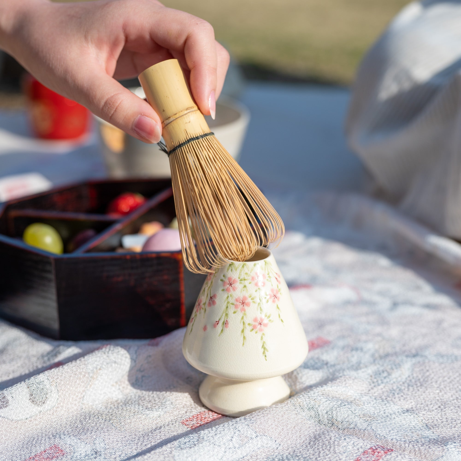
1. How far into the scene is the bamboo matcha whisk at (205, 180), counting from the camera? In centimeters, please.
approx. 37.7 cm
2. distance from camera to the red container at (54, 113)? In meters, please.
approx. 0.842 m
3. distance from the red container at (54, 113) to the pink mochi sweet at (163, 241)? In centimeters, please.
approx. 42.7 cm
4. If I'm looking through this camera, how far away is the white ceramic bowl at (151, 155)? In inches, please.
approx. 24.3 in
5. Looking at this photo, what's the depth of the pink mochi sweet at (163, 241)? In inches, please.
approx. 18.2 in
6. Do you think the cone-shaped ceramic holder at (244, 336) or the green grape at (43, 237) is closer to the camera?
the cone-shaped ceramic holder
